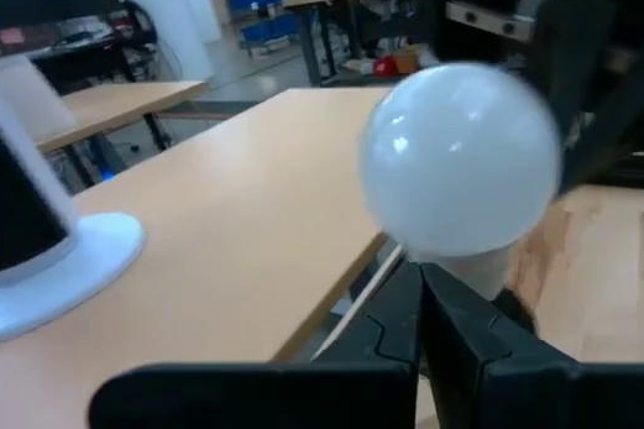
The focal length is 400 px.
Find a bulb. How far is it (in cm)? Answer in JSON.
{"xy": [460, 144], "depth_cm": 12.5}
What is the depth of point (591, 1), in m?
0.152
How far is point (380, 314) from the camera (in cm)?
7.3
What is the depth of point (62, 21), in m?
1.945
